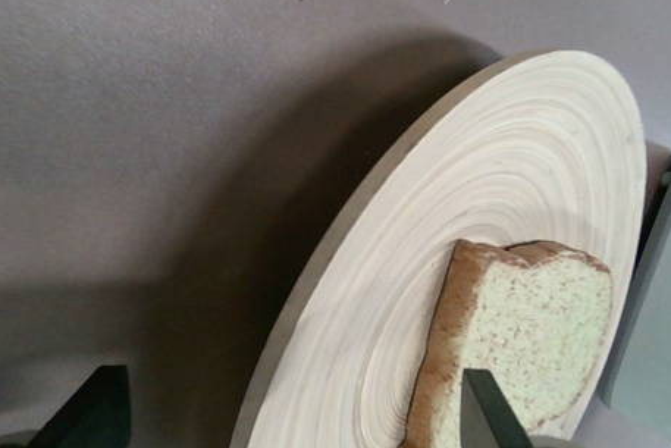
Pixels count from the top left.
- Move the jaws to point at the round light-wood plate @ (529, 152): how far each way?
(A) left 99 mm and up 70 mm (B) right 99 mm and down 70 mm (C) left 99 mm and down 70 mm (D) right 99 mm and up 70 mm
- D
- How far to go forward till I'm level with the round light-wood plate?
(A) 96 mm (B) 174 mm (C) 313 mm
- A
